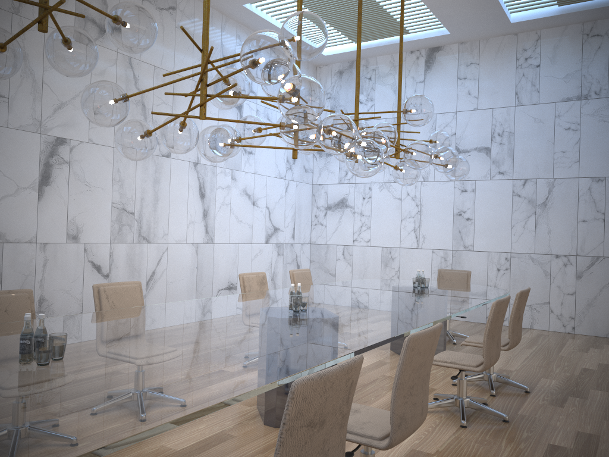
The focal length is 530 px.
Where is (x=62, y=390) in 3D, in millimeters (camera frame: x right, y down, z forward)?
(-911, 611, 1987)

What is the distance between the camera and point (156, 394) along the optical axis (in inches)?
78.0

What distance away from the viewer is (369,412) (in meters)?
2.98

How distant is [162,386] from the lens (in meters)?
2.08

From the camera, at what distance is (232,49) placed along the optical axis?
885cm

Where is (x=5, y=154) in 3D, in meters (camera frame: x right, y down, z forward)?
(-3.24, -0.80, 5.71)

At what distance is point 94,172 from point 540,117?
23.0 ft

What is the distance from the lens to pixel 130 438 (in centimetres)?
156

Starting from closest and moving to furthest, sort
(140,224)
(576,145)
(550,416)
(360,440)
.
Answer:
1. (360,440)
2. (550,416)
3. (140,224)
4. (576,145)

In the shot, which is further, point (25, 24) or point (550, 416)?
point (25, 24)

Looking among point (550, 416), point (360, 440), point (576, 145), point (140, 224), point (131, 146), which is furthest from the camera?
point (576, 145)

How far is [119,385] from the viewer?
2070mm

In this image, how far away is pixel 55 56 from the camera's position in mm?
2902

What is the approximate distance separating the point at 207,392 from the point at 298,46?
2000 millimetres

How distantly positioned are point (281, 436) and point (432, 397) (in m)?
3.50

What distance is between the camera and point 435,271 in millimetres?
9659

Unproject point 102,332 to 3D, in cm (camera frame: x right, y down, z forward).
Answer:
(-119, 61, 310)

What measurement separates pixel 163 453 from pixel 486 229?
722 cm

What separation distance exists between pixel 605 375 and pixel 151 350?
5260mm

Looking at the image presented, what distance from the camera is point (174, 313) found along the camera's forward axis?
3.89m

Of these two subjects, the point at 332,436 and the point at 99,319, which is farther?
the point at 99,319

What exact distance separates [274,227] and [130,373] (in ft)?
25.5

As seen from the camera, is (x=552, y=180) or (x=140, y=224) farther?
(x=552, y=180)
